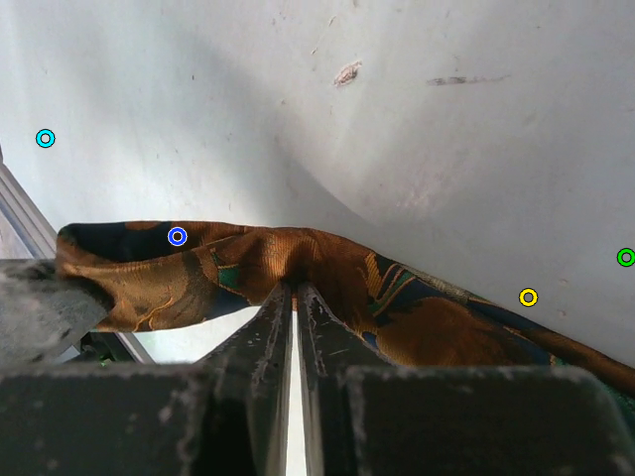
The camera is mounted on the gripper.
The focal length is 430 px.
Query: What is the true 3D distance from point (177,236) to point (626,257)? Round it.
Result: Estimated: 12 cm.
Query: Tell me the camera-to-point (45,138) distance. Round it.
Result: I'd estimate 30 cm.
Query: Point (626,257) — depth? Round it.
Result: 9 cm from the camera.
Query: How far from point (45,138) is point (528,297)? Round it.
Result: It comes to 33 cm.
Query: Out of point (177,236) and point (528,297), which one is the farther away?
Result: I'd go with point (177,236).
